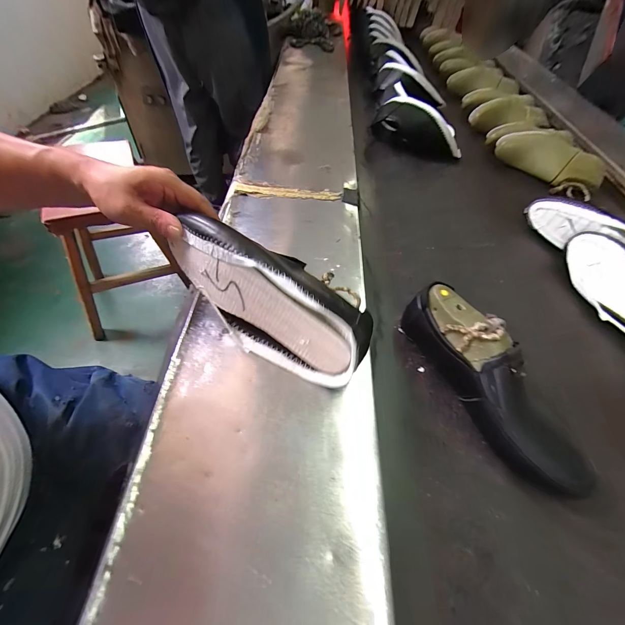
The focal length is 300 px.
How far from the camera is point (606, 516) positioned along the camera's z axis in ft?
1.011

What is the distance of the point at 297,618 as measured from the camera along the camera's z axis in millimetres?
222

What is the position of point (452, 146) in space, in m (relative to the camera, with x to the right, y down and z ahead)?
(0.327, -0.388, 0.691)

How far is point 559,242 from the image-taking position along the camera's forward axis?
549 mm

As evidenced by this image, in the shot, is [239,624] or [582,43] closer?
[239,624]

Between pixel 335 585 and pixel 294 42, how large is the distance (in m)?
1.529

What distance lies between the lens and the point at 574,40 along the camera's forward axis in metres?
1.085

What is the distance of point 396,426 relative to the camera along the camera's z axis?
355 mm

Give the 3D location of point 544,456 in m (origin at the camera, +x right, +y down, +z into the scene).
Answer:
(0.225, 0.140, 0.287)

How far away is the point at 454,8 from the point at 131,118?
61.83 inches

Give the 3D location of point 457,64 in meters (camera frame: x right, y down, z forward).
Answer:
(0.460, -0.788, 0.938)

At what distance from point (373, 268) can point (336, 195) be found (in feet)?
0.492

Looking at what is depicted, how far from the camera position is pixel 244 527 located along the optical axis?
25.2cm

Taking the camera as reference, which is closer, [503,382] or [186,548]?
[186,548]

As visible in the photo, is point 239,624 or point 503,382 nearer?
point 239,624

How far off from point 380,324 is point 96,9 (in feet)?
5.673

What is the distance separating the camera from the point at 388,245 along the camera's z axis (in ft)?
1.723

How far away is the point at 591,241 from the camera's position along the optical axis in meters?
0.492

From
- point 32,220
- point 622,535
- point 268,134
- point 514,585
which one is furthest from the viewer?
point 32,220

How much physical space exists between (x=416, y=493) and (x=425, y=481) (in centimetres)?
1.6

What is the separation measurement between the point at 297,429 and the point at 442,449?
0.176 meters

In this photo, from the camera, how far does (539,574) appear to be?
0.281 metres

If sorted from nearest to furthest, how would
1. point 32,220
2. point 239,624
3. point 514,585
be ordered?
point 239,624 → point 514,585 → point 32,220
